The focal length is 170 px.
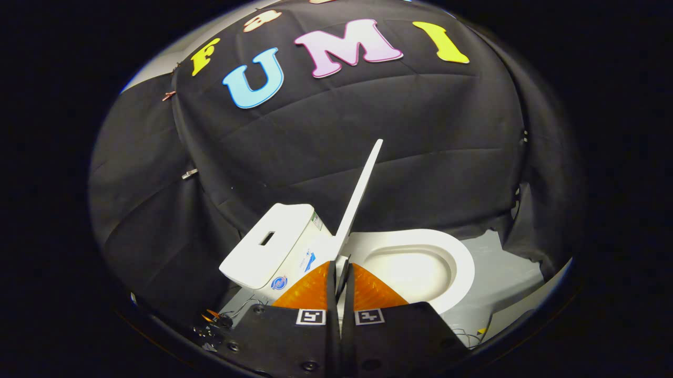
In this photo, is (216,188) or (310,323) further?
(216,188)

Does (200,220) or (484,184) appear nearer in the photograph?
(484,184)

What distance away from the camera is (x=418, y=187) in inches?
29.83

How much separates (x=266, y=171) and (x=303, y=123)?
1.286ft

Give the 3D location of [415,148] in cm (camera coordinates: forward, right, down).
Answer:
(64.6, 30.9, -22.5)

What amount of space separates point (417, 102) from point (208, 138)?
3.909 ft

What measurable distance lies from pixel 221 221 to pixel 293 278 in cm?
118.9

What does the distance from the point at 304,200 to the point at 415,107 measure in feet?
2.544

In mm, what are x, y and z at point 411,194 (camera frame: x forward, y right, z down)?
(788, 340, -8)

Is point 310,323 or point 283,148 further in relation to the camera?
point 283,148

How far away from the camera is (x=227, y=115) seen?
704 millimetres

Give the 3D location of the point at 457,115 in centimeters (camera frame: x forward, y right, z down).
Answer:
(50.0, 46.4, -36.8)

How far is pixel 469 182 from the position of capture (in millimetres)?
666

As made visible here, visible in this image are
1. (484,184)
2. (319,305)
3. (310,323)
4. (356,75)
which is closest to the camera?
(310,323)

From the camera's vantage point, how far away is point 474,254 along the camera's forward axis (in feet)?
2.170

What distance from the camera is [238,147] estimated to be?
82.4cm

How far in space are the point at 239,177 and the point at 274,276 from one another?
860 mm

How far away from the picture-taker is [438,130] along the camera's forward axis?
568 mm

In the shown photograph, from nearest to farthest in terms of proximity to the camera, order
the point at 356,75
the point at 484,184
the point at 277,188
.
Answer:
the point at 356,75, the point at 484,184, the point at 277,188

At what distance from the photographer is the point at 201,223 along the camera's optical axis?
3.330 feet

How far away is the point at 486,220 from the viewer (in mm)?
773

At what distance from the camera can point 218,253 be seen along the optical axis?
3.640ft

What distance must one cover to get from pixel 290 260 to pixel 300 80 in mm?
771
